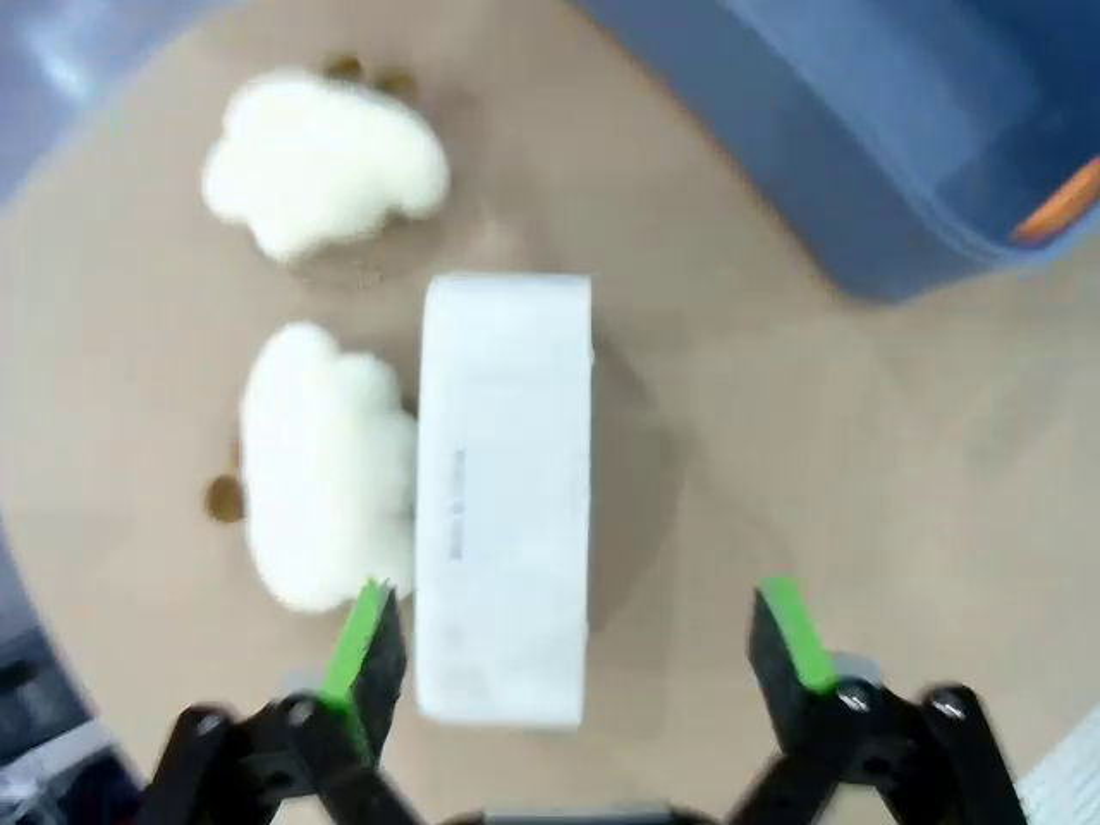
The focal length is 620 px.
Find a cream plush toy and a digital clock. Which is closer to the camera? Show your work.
Cream plush toy: at (325, 466), depth: about 19.8 cm
Digital clock: at (506, 499), depth: about 16.6 cm
Depths: 16.6 < 19.8
Answer: digital clock
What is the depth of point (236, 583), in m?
0.244
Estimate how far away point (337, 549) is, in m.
0.200
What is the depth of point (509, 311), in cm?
17.2
